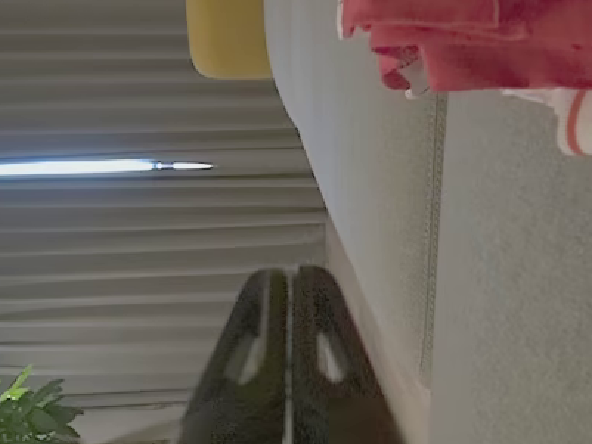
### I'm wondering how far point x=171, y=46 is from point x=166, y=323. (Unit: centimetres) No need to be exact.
Straight line: 155 centimetres.

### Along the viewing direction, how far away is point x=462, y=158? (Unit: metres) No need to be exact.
Somewhere near 0.37 metres.

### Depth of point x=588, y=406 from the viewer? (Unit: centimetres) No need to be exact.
Estimated at 23 centimetres.

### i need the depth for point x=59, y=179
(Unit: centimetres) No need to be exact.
Estimated at 384 centimetres.

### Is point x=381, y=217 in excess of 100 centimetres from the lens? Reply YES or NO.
NO.

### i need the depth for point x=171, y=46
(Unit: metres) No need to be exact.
Point x=171, y=46 sits about 3.65 metres away.

